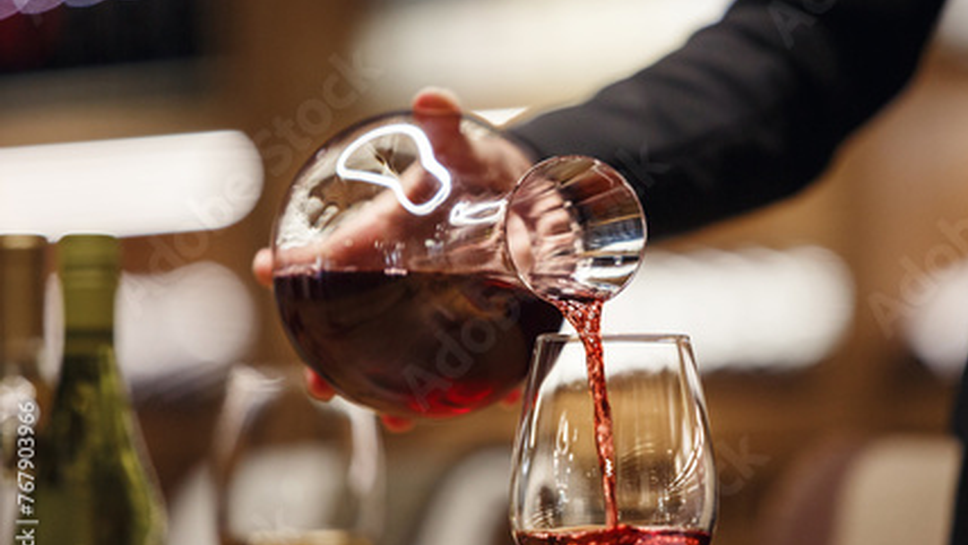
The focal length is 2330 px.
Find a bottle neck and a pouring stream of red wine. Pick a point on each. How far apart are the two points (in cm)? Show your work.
Bottle neck: at (89, 292), depth ≈ 145.5 cm
Pouring stream of red wine: at (600, 392), depth ≈ 117.8 cm
Difference across the image ≈ 31.9 cm
Depth difference = 145.5 − 117.8 = 27.7 cm
Total distance = √(difference across the image² + depth difference²) = √(31.9² + 27.7²) = 42.2 cm
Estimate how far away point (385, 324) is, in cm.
126.7
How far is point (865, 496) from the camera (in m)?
1.930
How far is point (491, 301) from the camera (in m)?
1.257
